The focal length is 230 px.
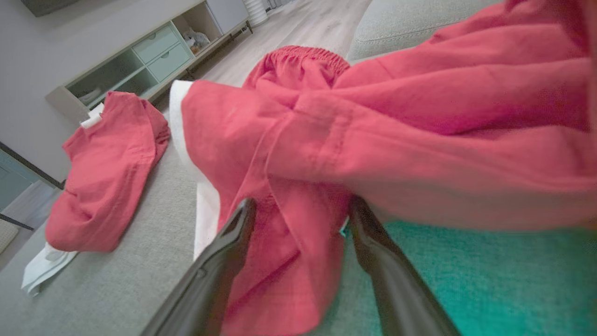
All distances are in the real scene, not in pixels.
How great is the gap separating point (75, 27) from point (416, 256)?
2502mm

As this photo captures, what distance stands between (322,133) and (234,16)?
2910 millimetres

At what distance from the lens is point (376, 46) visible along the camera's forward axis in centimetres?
38.9

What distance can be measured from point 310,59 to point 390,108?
83 mm

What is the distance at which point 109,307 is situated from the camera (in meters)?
0.146

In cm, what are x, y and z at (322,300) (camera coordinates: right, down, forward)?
(0.9, 4.5, 9.0)

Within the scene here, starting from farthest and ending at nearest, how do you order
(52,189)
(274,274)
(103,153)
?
(52,189)
(103,153)
(274,274)

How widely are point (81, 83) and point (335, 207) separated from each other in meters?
2.240

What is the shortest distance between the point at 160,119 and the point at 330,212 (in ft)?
0.936

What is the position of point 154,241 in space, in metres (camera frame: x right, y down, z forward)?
(-0.107, 0.040, 0.168)

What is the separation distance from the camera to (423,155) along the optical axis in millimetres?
72

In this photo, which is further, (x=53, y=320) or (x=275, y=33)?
(x=275, y=33)

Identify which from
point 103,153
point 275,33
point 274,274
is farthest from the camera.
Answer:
point 275,33

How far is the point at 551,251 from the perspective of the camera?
7.5 centimetres

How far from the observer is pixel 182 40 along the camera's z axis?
1912 millimetres

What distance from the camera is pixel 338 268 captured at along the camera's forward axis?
3.83 inches

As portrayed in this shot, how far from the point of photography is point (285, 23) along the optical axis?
2.306m

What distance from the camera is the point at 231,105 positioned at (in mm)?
114

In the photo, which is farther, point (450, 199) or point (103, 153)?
point (103, 153)

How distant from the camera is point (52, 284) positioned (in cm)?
19.7

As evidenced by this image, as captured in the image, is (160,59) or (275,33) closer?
(160,59)

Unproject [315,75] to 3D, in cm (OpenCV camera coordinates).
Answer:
(1.0, -6.8, 14.0)

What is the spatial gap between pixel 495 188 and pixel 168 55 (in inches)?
92.41
